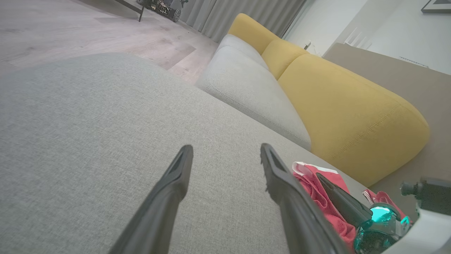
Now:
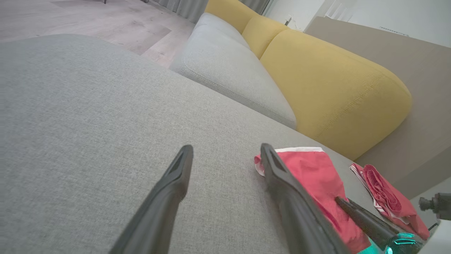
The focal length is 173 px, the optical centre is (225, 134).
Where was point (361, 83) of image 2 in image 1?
[377, 111]
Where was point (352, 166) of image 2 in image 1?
[365, 192]
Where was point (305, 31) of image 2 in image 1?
[323, 57]
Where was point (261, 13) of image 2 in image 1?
[281, 36]
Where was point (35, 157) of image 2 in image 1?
[103, 155]
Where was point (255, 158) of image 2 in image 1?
hidden
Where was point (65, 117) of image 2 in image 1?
[123, 125]
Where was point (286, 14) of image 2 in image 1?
[306, 38]
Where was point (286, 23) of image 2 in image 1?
[305, 47]
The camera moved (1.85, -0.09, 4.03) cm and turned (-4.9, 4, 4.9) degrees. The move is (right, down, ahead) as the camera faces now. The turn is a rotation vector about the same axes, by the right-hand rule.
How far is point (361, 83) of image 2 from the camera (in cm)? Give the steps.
Match in image 1: (377, 111)
Lens distortion: too large to triangulate
Depth ≈ 61.7 cm
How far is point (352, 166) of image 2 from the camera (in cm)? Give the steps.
Match in image 1: (365, 192)
Lens distortion: too large to triangulate
Depth ≈ 50.1 cm
